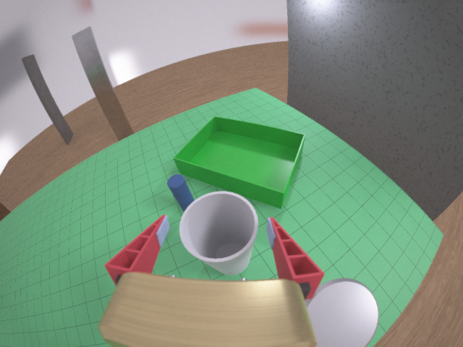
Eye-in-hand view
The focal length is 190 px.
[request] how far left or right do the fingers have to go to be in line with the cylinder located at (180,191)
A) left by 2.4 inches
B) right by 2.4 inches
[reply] A)
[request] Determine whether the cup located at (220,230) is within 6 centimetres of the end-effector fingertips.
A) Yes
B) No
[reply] B)
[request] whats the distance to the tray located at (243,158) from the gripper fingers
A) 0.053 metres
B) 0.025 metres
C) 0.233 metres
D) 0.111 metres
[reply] C)
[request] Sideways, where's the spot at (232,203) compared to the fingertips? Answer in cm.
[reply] Right by 1.4 centimetres.
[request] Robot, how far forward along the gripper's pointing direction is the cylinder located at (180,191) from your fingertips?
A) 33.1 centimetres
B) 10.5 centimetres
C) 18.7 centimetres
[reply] B)
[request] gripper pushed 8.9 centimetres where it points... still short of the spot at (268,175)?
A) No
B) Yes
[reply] B)
